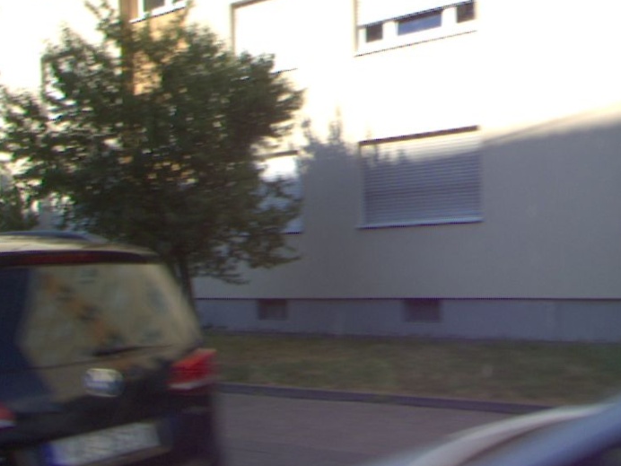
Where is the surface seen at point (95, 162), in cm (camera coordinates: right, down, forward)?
(-281, -89, 1262)

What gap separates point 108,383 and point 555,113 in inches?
379

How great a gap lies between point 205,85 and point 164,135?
1.11 meters

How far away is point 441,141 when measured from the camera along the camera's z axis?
45.2 feet

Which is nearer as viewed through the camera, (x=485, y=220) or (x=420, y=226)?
(x=485, y=220)

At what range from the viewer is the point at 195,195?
39.4 ft

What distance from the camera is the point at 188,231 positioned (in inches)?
463

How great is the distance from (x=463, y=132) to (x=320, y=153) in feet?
9.59

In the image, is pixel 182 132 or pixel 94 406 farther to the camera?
pixel 182 132

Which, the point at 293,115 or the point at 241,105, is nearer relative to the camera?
the point at 241,105

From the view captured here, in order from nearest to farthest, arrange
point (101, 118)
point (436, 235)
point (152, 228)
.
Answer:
1. point (101, 118)
2. point (152, 228)
3. point (436, 235)

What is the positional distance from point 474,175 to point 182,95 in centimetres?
450

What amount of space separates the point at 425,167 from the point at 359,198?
140cm

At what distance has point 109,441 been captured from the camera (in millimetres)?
3966

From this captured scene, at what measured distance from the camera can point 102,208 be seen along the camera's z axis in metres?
12.3

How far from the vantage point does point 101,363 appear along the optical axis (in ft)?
13.2

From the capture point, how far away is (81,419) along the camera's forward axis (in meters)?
3.84

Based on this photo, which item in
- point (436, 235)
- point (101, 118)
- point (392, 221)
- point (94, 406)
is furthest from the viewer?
point (392, 221)

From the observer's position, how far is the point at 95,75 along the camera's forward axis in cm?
1201

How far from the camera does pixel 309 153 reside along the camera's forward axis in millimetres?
15642

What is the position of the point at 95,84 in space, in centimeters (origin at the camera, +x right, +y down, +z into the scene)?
(-263, -179, 1193)

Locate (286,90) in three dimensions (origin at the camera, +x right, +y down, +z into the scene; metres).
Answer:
(-0.26, -1.87, 12.46)

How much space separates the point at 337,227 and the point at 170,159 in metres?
3.80
